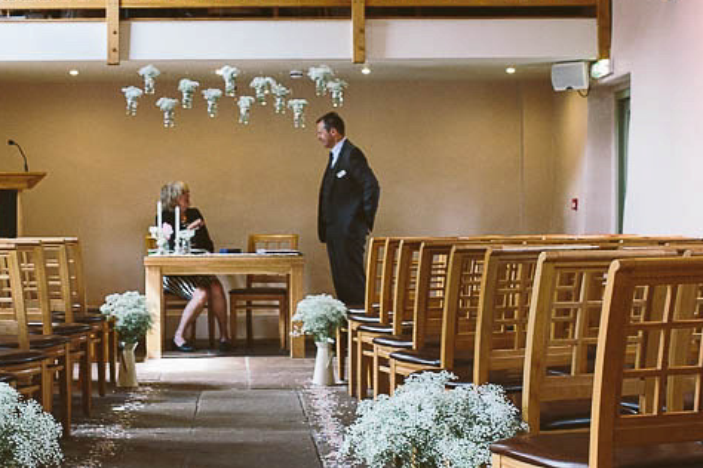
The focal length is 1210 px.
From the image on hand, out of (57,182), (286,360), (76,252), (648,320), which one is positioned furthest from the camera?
(57,182)

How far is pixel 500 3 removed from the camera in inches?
378

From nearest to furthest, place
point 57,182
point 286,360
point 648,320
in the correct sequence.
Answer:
point 648,320, point 286,360, point 57,182

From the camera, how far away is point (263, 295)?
9.92 m

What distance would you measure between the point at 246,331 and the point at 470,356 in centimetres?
624

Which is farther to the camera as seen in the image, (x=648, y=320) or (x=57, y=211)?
(x=57, y=211)

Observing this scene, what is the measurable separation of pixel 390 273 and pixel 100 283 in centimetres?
589

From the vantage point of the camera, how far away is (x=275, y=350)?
9908 millimetres

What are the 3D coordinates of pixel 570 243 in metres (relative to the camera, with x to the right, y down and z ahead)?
(0.87, 0.04, 4.96)

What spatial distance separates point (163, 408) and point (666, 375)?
4463mm

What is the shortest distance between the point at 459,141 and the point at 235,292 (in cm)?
308

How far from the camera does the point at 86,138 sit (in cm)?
1142

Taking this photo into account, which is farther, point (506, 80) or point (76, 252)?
point (506, 80)

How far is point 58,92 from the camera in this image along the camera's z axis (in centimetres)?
1137

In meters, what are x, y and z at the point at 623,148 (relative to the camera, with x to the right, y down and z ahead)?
(2.27, -0.72, 10.38)

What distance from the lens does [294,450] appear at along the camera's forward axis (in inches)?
206

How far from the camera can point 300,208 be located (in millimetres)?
11710

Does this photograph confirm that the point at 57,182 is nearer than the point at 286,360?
No

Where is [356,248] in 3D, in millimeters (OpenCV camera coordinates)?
(33, 103, 8947)

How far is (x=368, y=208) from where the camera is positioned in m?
8.85

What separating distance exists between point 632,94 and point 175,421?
191 inches

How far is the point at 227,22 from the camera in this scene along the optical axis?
9429 mm

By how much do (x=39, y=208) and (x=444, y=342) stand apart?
8.14 metres
